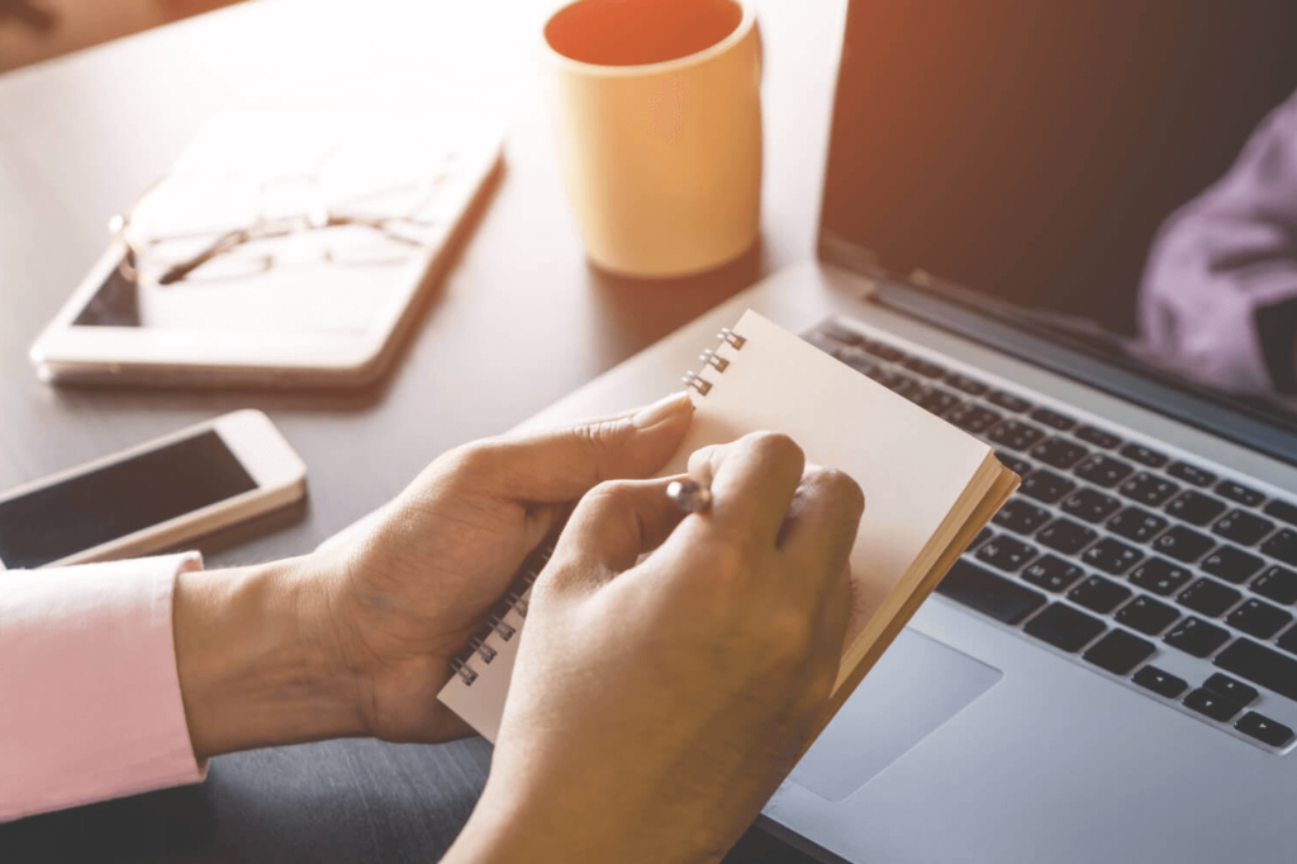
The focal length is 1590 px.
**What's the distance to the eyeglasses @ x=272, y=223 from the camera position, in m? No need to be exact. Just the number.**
0.65

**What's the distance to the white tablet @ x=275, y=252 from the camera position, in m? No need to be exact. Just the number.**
0.64

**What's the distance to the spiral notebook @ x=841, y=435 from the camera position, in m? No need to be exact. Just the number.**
0.44

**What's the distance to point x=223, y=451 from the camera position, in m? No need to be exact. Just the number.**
0.54

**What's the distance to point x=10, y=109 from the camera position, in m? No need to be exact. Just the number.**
0.77

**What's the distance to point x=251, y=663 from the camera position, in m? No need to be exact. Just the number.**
0.47

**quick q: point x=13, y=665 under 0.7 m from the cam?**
yes

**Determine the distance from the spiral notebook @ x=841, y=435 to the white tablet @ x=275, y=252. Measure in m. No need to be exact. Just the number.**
0.30

